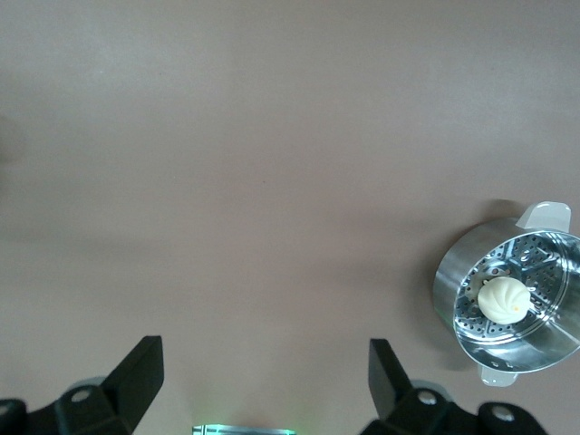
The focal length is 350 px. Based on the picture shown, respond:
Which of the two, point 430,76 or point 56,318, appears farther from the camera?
point 56,318

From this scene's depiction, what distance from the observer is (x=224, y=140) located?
0.519m

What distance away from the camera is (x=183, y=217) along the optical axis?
1.798 feet

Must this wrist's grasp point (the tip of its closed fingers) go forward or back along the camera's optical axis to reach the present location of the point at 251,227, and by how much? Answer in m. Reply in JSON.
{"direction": "forward", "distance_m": 0.392}

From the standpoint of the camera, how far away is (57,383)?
0.621m

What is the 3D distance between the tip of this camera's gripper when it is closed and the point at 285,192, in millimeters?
393

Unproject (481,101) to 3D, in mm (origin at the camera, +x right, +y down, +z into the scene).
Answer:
(282, -175, 517)

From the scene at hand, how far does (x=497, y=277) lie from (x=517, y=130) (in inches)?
9.41

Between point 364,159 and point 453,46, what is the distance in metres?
0.200

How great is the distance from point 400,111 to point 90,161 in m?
0.467

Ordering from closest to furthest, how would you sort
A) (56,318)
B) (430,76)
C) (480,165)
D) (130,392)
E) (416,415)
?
(416,415) → (130,392) → (430,76) → (480,165) → (56,318)

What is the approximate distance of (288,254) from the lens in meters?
0.571

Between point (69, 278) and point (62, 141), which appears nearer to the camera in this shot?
point (62, 141)

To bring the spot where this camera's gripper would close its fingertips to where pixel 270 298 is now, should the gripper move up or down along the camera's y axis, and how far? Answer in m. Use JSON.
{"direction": "down", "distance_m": 0.074}

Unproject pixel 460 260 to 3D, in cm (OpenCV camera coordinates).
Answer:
(25.7, 6.4, 53.3)

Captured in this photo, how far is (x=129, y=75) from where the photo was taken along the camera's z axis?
19.32 inches

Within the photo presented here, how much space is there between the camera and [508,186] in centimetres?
55.4

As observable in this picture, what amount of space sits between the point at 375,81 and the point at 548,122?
0.277 meters

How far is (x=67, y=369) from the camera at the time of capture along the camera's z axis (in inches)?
24.18

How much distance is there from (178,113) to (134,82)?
0.240 ft

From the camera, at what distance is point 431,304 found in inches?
23.80

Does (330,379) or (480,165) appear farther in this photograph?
(330,379)

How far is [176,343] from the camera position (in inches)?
23.94

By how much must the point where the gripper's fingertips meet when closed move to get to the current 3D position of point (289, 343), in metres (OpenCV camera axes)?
(0.006, 0.160, 0.452)

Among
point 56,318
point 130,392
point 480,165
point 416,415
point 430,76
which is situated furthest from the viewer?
point 56,318

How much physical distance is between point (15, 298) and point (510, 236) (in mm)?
780

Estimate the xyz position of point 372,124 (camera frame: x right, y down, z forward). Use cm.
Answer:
(12.0, -14.0, 52.1)
